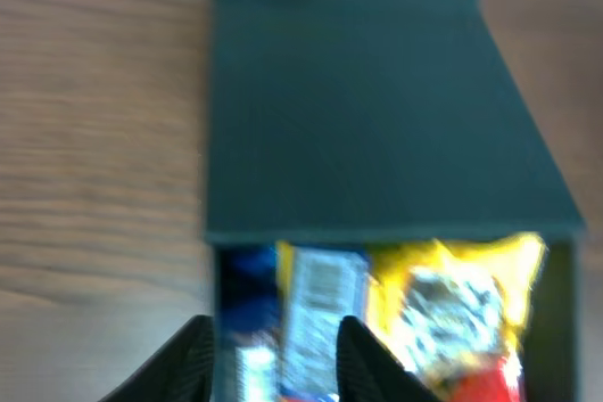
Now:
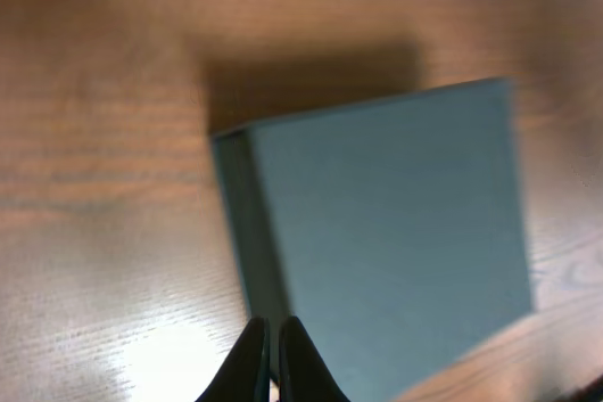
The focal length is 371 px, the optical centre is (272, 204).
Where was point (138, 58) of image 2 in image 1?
[145, 165]
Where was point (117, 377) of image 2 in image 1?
out of view
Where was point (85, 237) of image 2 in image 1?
[66, 327]
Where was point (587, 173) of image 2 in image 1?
out of view
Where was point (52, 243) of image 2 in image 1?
[37, 328]
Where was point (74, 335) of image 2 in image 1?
out of view
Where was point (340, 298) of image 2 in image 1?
out of view
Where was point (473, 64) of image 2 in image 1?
[571, 183]
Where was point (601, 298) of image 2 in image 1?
out of view
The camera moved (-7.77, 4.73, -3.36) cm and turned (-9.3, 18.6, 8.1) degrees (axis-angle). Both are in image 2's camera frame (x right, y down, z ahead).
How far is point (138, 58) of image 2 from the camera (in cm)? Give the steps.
Same point in image 1: (145, 165)
Lens distortion: small
With the camera's turn undone = (145, 165) rotated by (9.3, -18.6, -8.1) degrees = (-30, 121)
Parallax in x = -30 − 138 = -168 px
Pixels from centre = -30 − 272 = -302 px
Depth = (focal length × move right − pixels from centre × move ahead) ÷ parallax = (371 × (-7.77) − (-302) × (-3.36)) ÷ (-168) = (-2882.67 − 1014.72) ÷ (-168) = -3897.39 ÷ (-168) = 23.2 cm
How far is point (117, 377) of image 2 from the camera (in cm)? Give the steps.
Same point in image 1: out of view, so can't triangulate
Depth ≈ 24.7 cm
